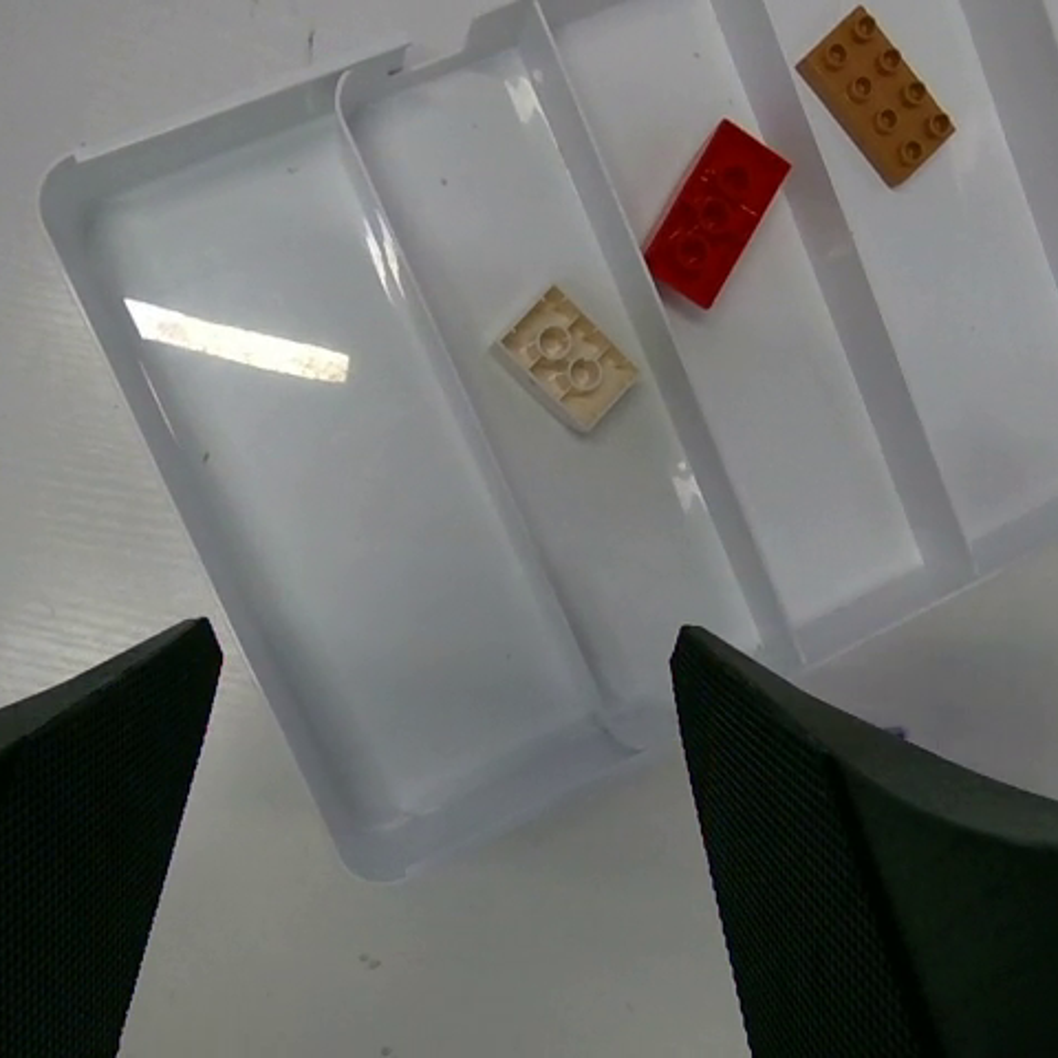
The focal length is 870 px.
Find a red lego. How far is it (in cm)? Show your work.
Position in the image: (721, 203)
Endpoints: (672, 287), (757, 140)
Apparent span = √((757 − 672)² + (287 − 140)²) = 170 px
Physical span ≈ 6.2 cm
Depth = focal length × physical span ÷ apparent span = 870 × 6.2 ÷ 170 = 31.7 cm
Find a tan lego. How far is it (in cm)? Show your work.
Position in the image: (858, 71)
Endpoints: (842, 124), (911, 69)
Apparent span = √((911 − 842)² + (124 − 69)²) = 88 px
Physical span ≈ 3.5 cm
Depth = focal length × physical span ÷ apparent span = 870 × 3.5 ÷ 88 = 34.6 cm
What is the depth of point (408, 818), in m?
0.344
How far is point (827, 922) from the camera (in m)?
0.085
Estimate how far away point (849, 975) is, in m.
0.080
